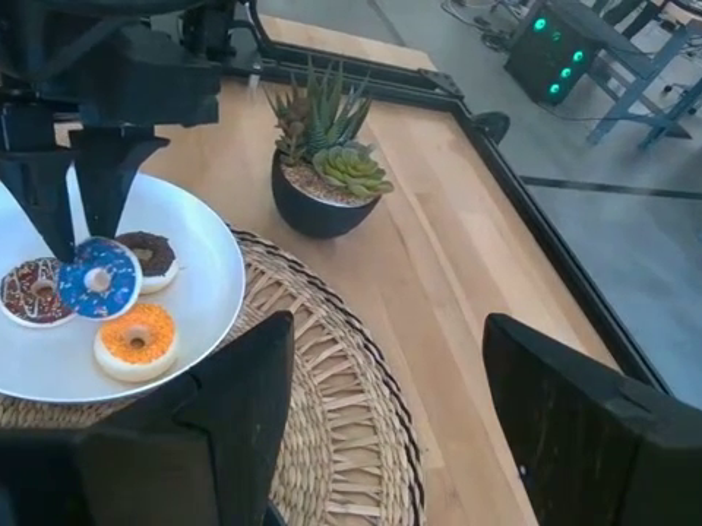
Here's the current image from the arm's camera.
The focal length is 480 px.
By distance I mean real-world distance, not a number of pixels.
[request] Distance from the spot at column 667, row 120 to the spot at column 98, row 386? Roughly is fine. Tell me briefly.
[reply] I get 4.17 meters.
[request] Distance from the spot at column 623, row 450 to the spot at column 234, row 453? Roughly is fine. Tell me briefly.
[reply] I get 0.05 meters.
[request] Distance from the spot at column 177, row 329 to the spot at column 568, row 272? Roughly is fine. Tell me briefly.
[reply] I get 0.43 meters.
[request] Need depth of the spot at column 623, row 450 from the camera. Roughly is fine. Tell me briefly.
[reply] I'd say 0.06 meters.
[request] Tell me how far into the scene the spot at column 568, row 272 sits, measured from the camera. Roughly is fine. Tell me briefly.
[reply] Around 0.54 meters.
[request] How far is the spot at column 667, row 120 from where the picture was taken? Roughly is fine. Tell me briefly.
[reply] The spot at column 667, row 120 sits about 3.45 meters away.
[request] What's the z-distance of the spot at column 98, row 386 from the camera? Roughly is fine. Tell me briefly.
[reply] Close to 0.28 meters.
